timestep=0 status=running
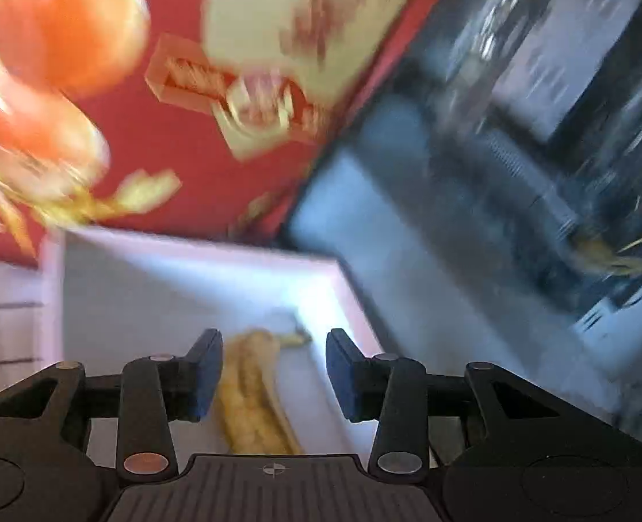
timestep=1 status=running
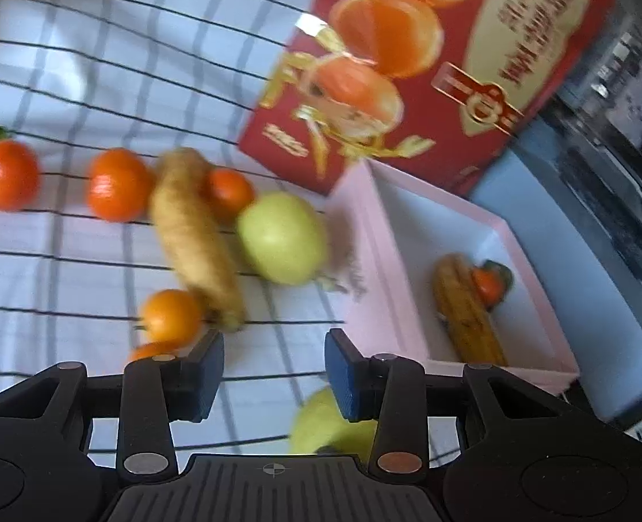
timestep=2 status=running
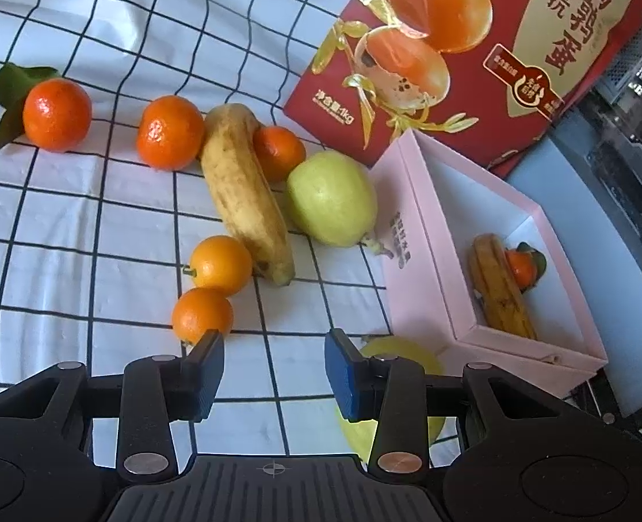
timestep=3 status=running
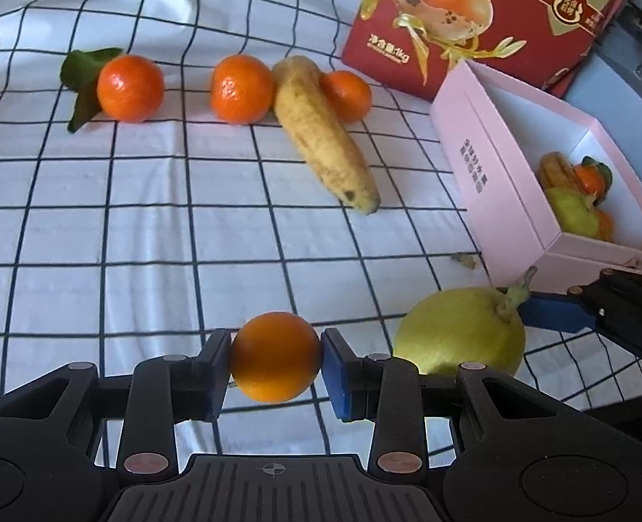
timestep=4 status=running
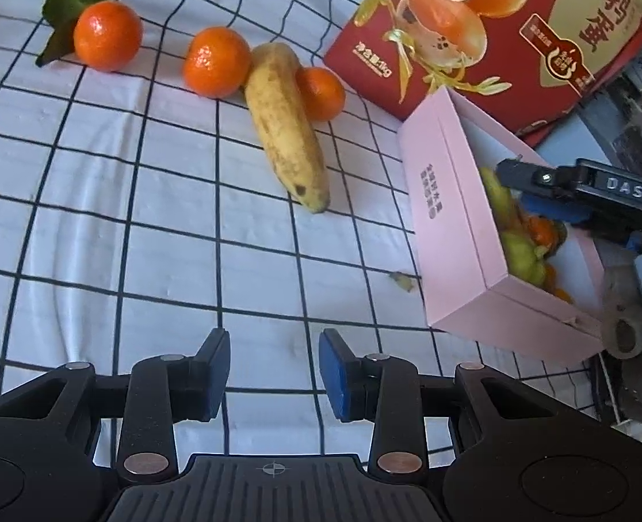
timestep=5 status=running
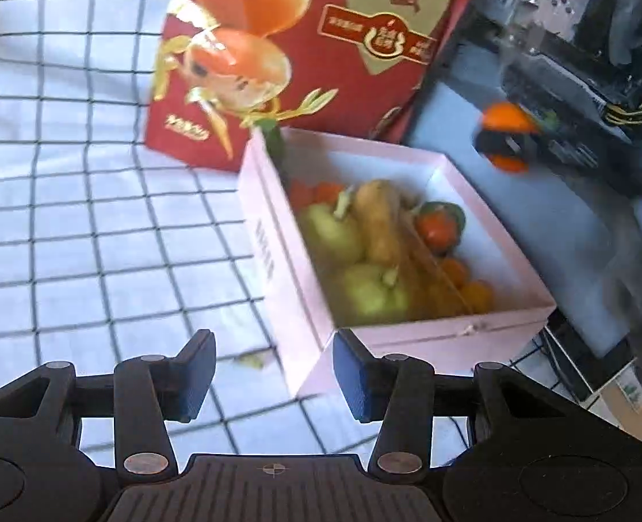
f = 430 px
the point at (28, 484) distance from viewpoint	5 cm
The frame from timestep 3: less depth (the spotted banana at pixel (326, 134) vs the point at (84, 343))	the point at (84, 343)
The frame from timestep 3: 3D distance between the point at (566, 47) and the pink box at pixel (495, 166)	20 cm
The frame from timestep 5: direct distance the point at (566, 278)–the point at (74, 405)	36 cm
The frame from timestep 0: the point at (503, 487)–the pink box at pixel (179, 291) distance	24 cm
